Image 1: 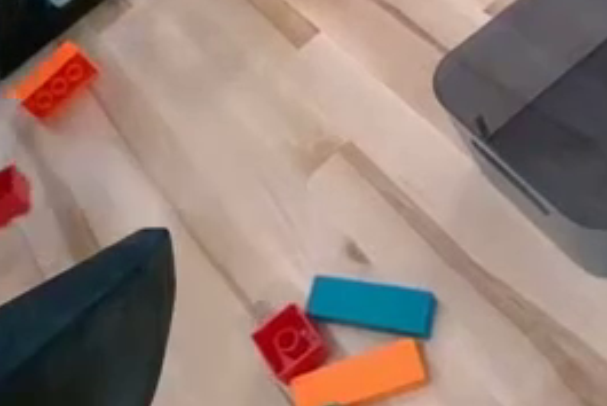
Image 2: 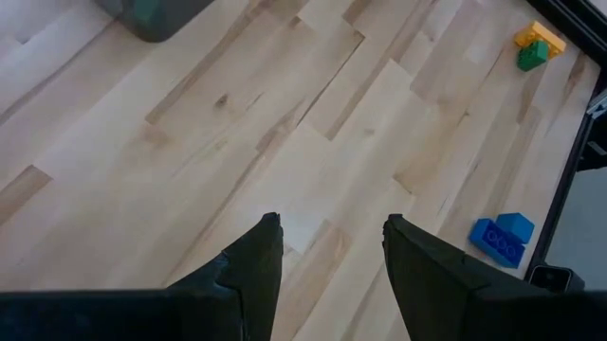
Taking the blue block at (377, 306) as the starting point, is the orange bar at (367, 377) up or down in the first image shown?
Down

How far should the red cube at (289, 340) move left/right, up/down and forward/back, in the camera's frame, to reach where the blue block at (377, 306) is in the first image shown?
4.9 cm right; 2.0 cm up; 0.3 cm back

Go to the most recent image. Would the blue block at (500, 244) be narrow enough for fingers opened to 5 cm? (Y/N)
Y

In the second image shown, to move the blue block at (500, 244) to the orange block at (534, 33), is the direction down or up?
Up

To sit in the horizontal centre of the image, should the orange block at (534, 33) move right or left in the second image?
Left

